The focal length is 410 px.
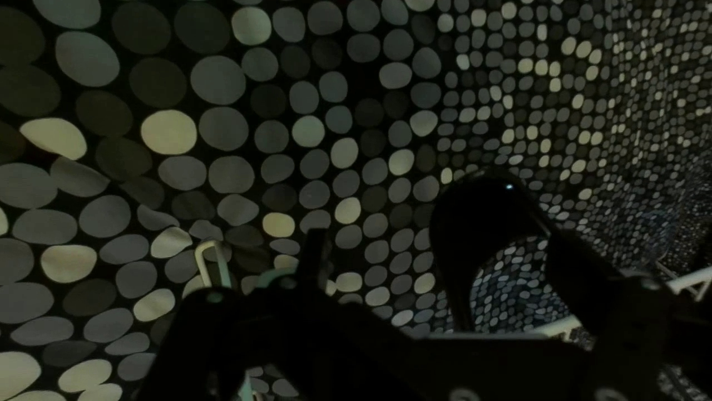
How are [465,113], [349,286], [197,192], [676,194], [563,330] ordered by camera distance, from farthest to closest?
[676,194], [349,286], [465,113], [197,192], [563,330]

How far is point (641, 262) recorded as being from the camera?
19.81 inches

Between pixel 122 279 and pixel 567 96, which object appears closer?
pixel 122 279

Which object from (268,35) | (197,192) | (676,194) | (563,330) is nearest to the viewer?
(563,330)

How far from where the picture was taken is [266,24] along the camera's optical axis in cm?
24.7

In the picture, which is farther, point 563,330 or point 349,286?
point 349,286

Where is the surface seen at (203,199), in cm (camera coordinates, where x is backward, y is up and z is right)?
(-27.9, 0.2, -10.6)

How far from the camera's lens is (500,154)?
0.349 metres

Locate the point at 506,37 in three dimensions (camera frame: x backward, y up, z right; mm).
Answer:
(-308, 125, 111)

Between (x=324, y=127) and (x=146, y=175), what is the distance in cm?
11.7

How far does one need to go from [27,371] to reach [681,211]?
2.128ft

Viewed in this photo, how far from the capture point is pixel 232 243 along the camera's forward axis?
1.021ft

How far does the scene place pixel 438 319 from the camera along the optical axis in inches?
16.17

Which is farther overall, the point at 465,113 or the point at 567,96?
the point at 567,96

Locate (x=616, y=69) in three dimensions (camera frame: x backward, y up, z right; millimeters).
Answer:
(-353, 114, 222)

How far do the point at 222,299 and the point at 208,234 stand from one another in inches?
8.54

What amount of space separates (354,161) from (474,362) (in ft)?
0.724

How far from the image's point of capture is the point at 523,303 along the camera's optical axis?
1.573ft

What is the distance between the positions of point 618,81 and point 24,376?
51.3 cm

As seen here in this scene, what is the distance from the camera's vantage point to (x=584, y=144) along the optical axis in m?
0.369

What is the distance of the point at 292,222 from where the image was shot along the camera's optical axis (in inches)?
11.60

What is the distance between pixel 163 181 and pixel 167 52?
7.9cm

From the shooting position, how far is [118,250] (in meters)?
0.276
